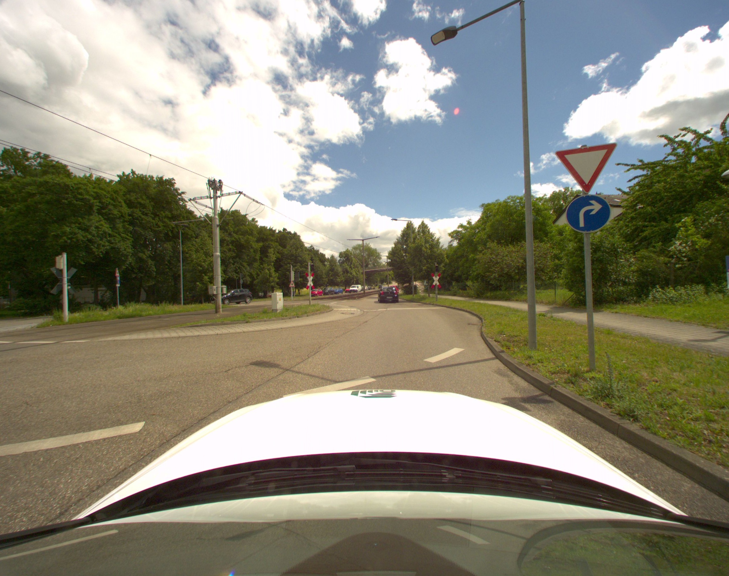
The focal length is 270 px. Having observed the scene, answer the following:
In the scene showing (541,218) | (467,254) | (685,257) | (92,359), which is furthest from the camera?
(467,254)

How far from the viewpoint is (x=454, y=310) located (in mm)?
16992

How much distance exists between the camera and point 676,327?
24.0 ft

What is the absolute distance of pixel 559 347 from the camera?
5975 millimetres

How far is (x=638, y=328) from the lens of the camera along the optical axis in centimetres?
740

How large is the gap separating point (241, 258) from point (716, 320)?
164 feet

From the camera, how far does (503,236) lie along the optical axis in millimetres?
29675

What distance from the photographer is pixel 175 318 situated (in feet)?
46.3

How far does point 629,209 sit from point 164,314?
33311mm

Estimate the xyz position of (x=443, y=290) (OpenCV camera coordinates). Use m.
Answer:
(8.75, 0.54, 32.22)

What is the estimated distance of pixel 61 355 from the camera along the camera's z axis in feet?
20.5

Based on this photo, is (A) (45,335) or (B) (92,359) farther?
(A) (45,335)

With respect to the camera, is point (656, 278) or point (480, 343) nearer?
point (480, 343)

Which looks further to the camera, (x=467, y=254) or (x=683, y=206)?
(x=467, y=254)

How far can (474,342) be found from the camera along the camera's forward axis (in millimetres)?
7386

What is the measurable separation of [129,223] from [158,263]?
16.7 ft

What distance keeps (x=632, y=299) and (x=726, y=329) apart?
5821mm

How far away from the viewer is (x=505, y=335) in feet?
24.4

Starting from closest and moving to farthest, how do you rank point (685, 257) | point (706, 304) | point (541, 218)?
point (706, 304) → point (685, 257) → point (541, 218)

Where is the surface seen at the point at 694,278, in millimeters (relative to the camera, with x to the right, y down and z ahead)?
(14092, -352, 11831)

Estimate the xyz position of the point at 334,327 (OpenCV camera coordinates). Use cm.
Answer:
(-131, 151, 1024)

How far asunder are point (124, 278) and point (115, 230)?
27.9 feet

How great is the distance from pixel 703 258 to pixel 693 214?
498cm
